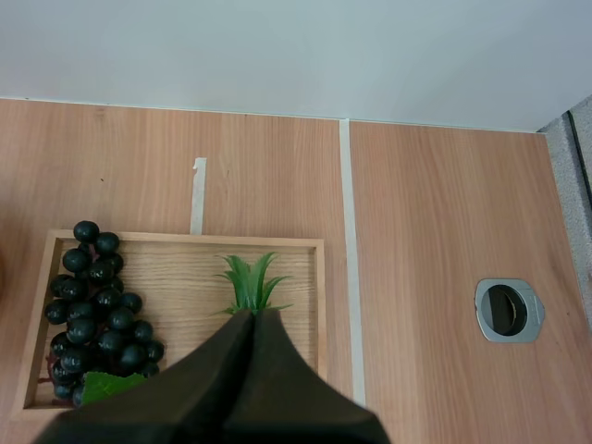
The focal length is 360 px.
What's the z-distance of the spot at column 179, row 375 from the camera in m? Approx. 0.068 m.
distance from camera to the spot at column 8, row 289 in m? Approx. 0.336 m.
How far from the camera would you say the spot at column 442, row 321 is in m? Approx. 0.381 m.
